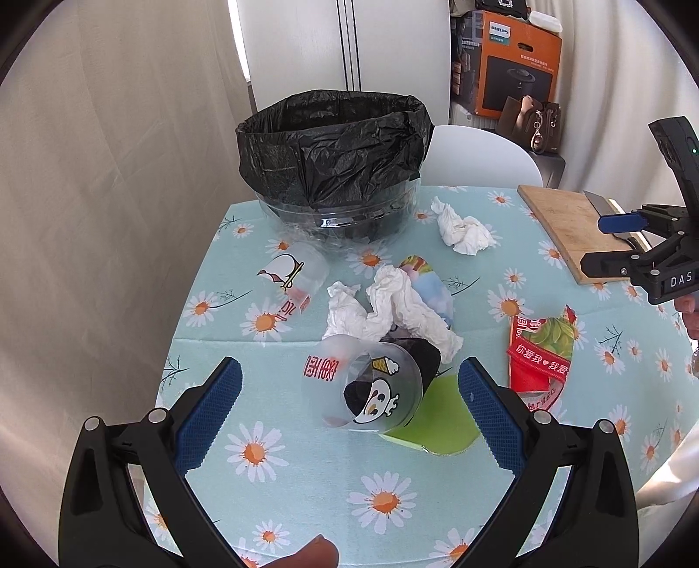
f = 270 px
How far is point column 216, row 450 from me, looking through this camera? [inches]

8 inches

does point column 213, row 400 exceed 8 inches in distance from the camera

no

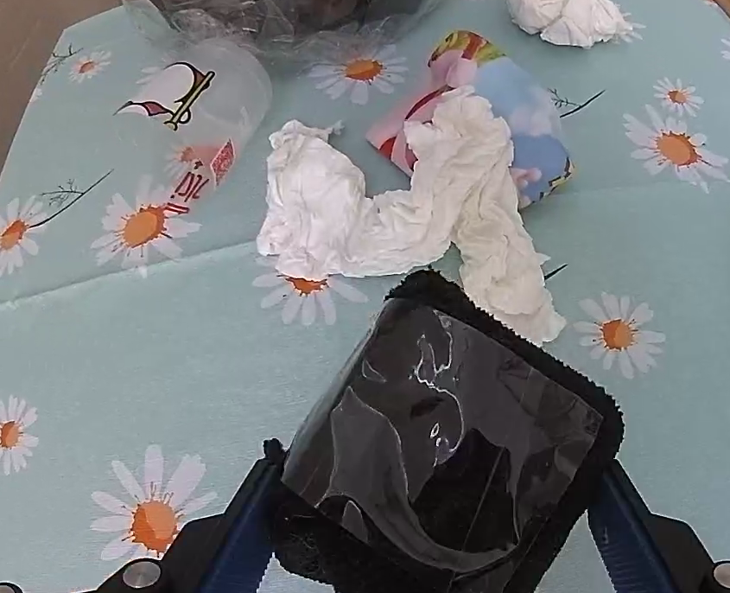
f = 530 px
How far is point column 52, row 470 from me, looking through this camera? [inches]

8 inches

does point column 610, row 11 exceed 5.7 inches in distance from the camera

yes

